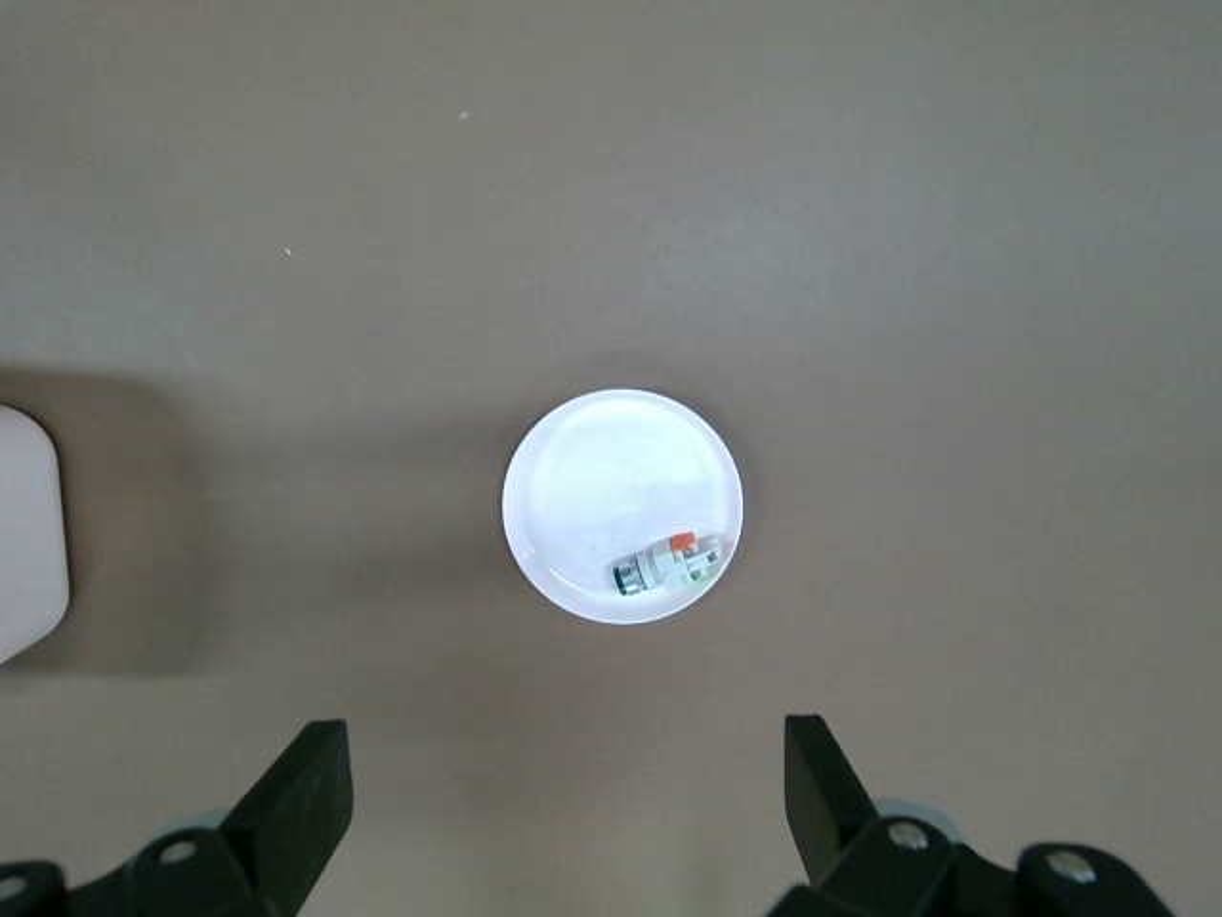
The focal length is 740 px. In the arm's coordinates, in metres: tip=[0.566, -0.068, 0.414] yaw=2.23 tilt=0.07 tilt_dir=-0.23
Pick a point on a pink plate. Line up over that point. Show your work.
Pink plate: at (611, 478)
Spot straight below the gripper: (626, 452)
Gap right in the image ≈ -0.012 m
Gap up in the image ≈ -0.021 m
Image right, in the arm's axes = (cos(yaw), sin(yaw)) = (cos(2.23), sin(2.23)) = (-0.612, 0.790)
Image up, in the arm's axes = (-sin(yaw), cos(yaw)) = (-0.790, -0.612)
Move = gap right × image right + gap up × image up = -0.012 × (-0.612, 0.790) + (-0.021) × (-0.790, -0.612) = (0.024, 0.003) m
Target = tip + move = (0.566, -0.068) + (0.024, 0.003) = (0.590, -0.065) m
Distance to move = √(0.024² + 0.003²) = 0.024 m
Lined up to begin with (within 0.02 m)? 0.024 ≥ 0.02, so no
